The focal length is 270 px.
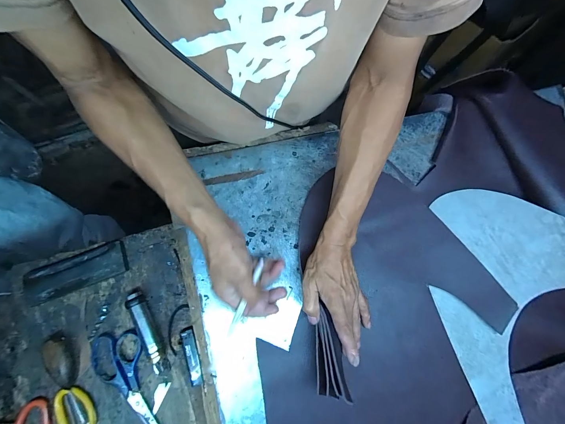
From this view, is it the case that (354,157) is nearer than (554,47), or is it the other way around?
(354,157)

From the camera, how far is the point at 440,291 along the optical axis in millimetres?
436

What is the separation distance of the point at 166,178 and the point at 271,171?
0.188m

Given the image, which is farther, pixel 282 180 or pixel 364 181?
pixel 282 180

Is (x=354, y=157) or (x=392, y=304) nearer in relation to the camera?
(x=354, y=157)

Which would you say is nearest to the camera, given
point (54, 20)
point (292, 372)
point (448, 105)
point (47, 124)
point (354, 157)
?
point (54, 20)

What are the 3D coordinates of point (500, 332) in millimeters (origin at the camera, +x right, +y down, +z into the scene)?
(334, 185, 421)

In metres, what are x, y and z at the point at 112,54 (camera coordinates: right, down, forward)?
(-0.205, -0.190, 0.322)

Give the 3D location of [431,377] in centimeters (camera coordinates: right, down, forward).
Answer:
(22.5, 24.9, 41.4)

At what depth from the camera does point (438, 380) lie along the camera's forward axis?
1.353 ft

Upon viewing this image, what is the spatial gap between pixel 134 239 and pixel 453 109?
2.030 feet

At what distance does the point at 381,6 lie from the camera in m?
0.229

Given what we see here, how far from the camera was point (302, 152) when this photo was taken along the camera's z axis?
474 millimetres

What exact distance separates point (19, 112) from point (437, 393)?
1791mm

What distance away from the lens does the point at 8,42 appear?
1.181m

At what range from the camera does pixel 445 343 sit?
0.424m

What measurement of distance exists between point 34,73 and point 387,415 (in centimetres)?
190.4

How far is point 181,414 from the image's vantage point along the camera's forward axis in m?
0.402

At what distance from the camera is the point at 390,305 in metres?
0.432

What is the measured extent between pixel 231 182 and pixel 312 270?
195 millimetres

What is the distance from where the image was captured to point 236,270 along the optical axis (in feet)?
1.009

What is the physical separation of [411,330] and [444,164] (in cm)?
28.9

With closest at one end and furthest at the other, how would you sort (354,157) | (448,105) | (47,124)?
(354,157) < (448,105) < (47,124)
